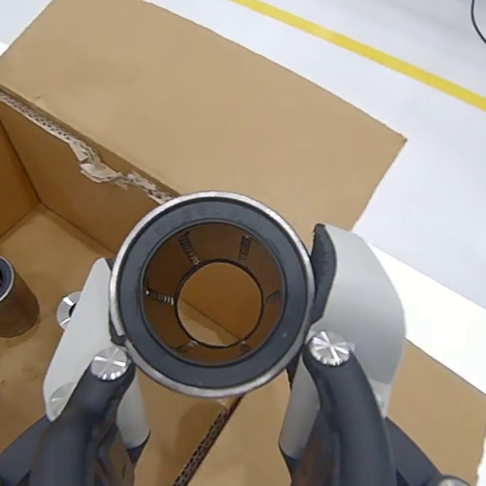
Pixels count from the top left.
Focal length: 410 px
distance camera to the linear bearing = 95 mm
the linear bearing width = 48 mm
